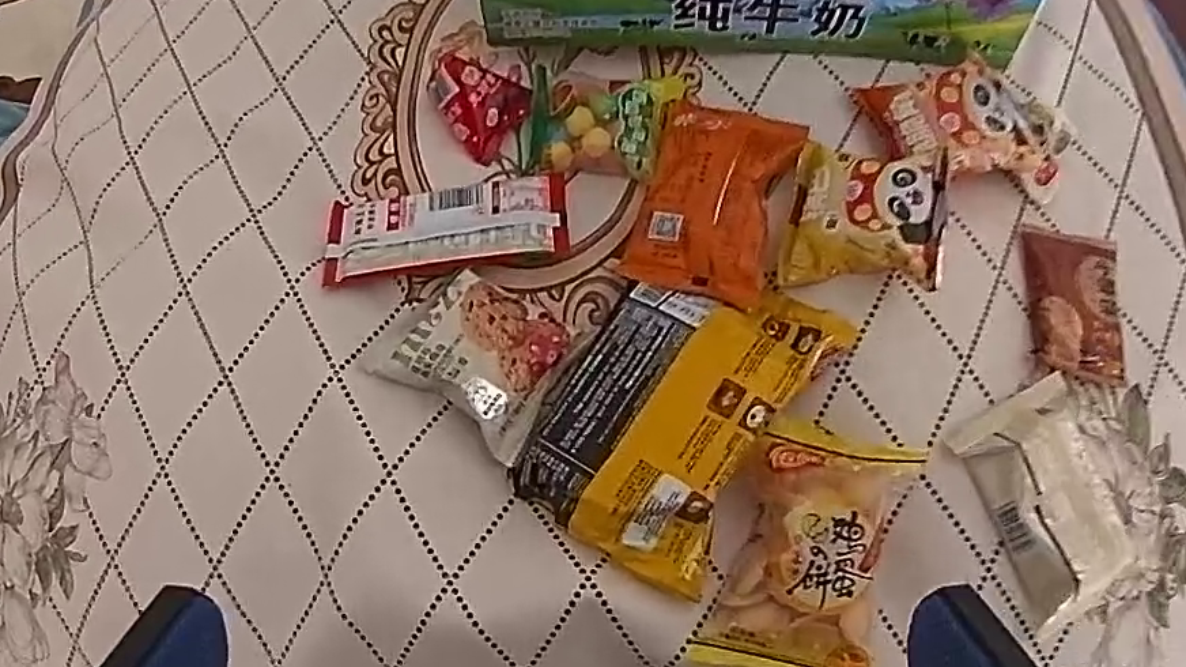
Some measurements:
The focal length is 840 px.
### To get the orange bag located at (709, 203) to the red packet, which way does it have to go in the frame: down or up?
Up

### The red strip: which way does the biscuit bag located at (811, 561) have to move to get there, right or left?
Left

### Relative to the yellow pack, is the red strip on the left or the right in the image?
Left

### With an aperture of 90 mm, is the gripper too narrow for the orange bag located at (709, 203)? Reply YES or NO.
NO

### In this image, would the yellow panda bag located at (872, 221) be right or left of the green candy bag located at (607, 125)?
Right

